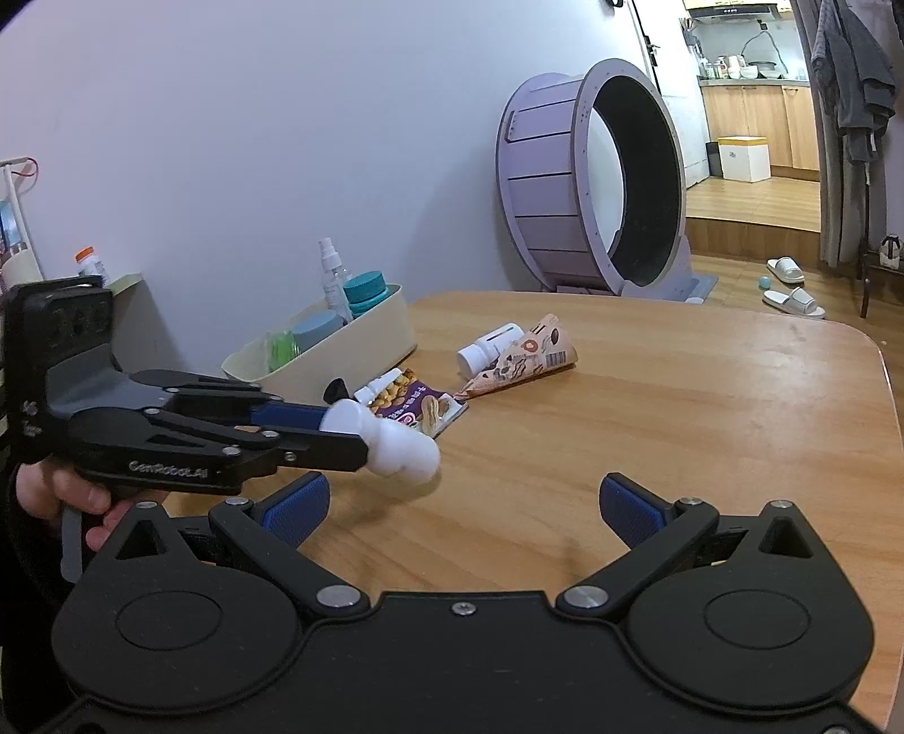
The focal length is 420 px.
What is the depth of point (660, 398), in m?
0.283
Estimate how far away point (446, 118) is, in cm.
108.7
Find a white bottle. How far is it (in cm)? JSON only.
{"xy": [478, 355], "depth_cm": 35.7}
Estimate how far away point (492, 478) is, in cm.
26.7
